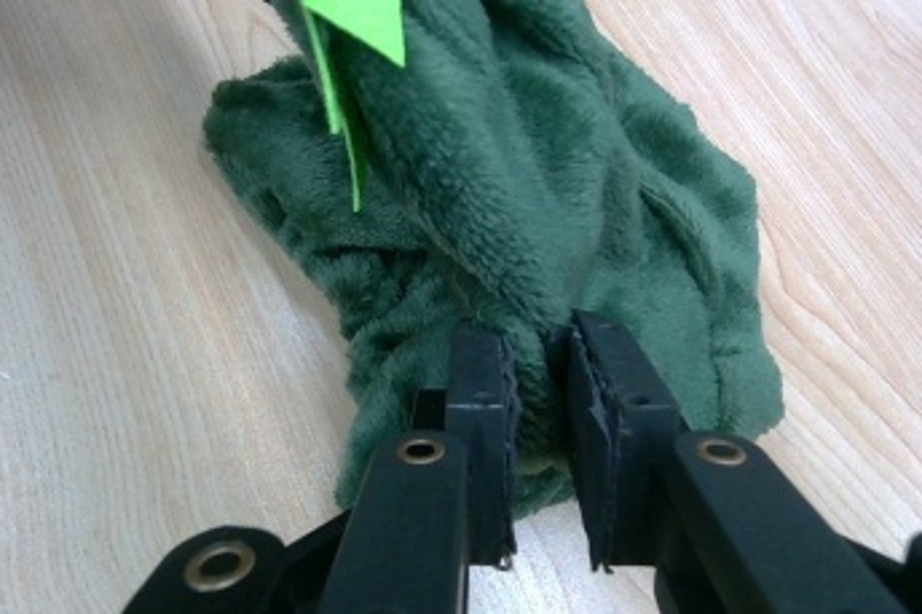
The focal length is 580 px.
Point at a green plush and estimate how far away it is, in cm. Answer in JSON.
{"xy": [558, 202], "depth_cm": 9.7}
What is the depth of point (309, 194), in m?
0.149
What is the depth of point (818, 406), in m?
0.188
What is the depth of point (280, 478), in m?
0.147
